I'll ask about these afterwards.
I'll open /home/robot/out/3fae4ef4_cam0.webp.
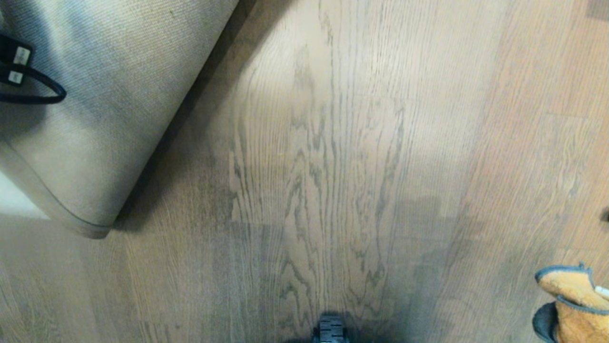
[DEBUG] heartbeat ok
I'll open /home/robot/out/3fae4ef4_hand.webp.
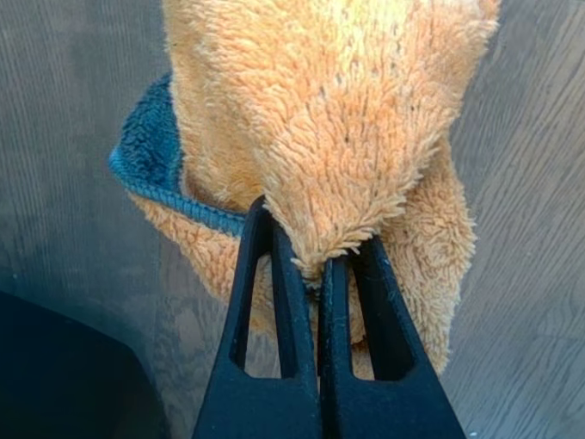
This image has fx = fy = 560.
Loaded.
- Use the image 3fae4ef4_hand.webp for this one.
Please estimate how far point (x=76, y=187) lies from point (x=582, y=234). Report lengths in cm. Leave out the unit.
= 40.5
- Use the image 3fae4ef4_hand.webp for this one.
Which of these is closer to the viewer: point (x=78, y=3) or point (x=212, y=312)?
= point (x=78, y=3)
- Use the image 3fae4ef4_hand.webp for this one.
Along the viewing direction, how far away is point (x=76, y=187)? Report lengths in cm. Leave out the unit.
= 41.9
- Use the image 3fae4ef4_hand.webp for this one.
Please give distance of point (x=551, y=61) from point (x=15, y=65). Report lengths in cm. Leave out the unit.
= 35.3
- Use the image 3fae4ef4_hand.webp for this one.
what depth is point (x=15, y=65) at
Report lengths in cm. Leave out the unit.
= 36.1
